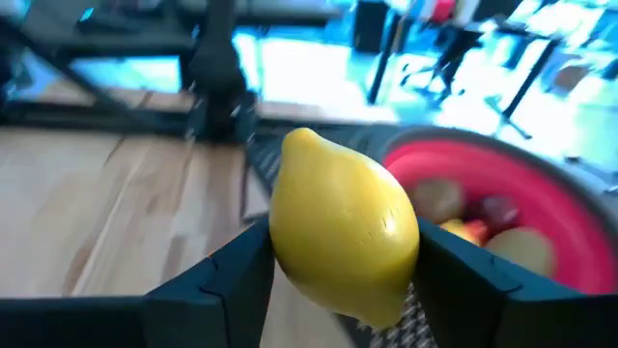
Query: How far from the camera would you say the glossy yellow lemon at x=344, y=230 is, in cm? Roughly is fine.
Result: About 8 centimeters.
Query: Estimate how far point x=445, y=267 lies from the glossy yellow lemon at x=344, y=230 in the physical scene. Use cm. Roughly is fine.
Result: About 3 centimeters.
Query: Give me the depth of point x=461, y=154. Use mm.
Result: About 321 millimeters.
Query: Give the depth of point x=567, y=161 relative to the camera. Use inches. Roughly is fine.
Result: About 97 inches.
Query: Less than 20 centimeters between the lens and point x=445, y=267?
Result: Yes.
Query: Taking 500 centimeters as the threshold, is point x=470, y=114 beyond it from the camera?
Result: No.
